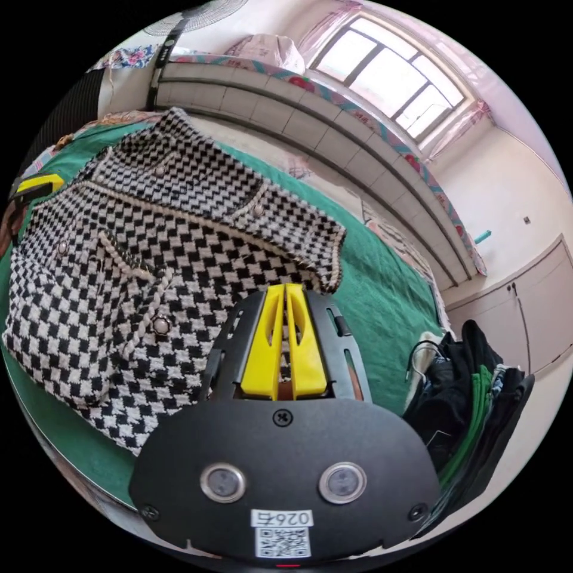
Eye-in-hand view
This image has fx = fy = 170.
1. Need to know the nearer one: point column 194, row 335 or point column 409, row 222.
That would be point column 194, row 335.
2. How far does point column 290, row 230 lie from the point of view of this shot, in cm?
About 30.2 cm.
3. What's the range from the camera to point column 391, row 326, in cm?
It's 35.6 cm away.
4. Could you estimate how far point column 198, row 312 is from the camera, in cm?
Estimated at 18.6 cm.
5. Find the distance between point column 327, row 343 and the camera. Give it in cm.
It's 7.7 cm away.
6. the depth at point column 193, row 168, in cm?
25.4 cm from the camera.
